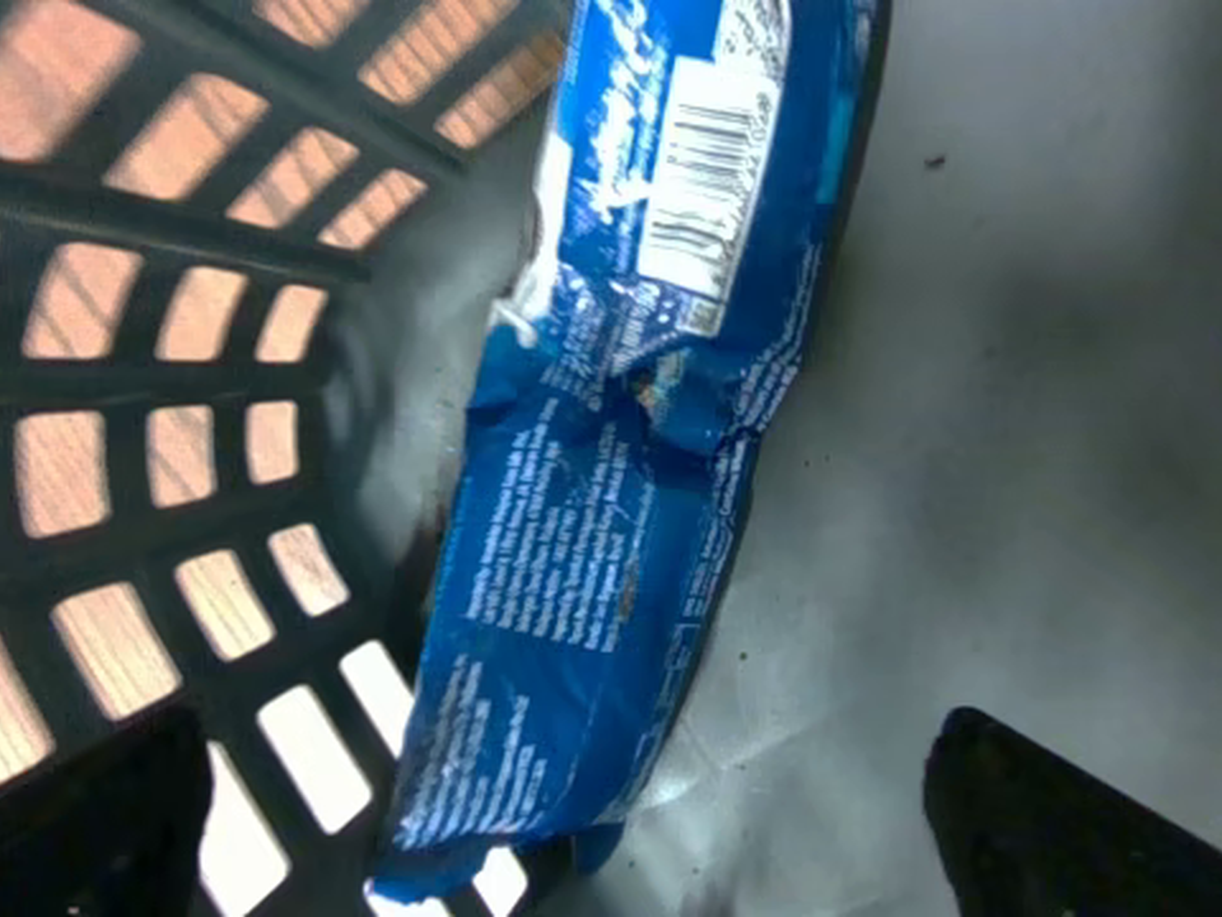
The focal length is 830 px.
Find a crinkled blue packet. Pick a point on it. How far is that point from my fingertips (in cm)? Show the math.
Where the fingertips would meet: at (556, 753), depth ≈ 9.5 cm
Crinkled blue packet: at (706, 98), depth ≈ 12.7 cm
Ahead = object depth - fingertip depth = 12.7 - 9.5 = 3.2 cm
Right of the fingertips ≈ 2.3 cm
Down from the fingertips ≈ -9.0 cm
Distance = √(ahead² + right² + down²) = √(3.2² + 2.3² + (-9.0)²) = 9.8 cm
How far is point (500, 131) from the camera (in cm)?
15.9
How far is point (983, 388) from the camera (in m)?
0.151
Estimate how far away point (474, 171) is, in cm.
16.5
